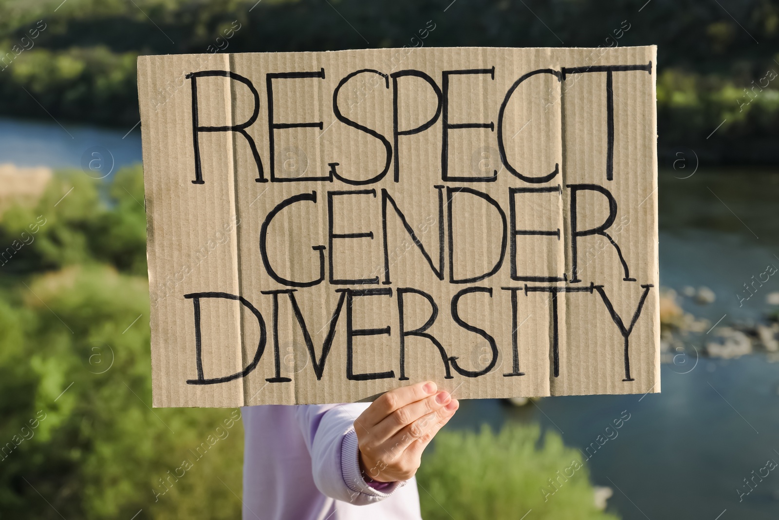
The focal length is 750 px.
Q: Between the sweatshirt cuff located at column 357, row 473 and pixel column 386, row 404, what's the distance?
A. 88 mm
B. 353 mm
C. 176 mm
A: A
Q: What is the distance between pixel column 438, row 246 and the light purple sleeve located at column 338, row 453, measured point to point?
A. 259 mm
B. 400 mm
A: A
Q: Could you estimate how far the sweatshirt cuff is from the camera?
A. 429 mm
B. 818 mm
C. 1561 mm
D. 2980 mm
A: B
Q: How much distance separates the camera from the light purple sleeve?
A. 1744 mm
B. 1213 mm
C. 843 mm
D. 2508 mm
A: C
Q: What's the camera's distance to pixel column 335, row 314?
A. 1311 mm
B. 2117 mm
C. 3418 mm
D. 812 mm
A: D
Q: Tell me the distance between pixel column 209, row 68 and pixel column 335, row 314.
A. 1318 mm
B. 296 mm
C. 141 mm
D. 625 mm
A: B
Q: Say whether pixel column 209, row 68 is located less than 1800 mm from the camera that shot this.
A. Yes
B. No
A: A
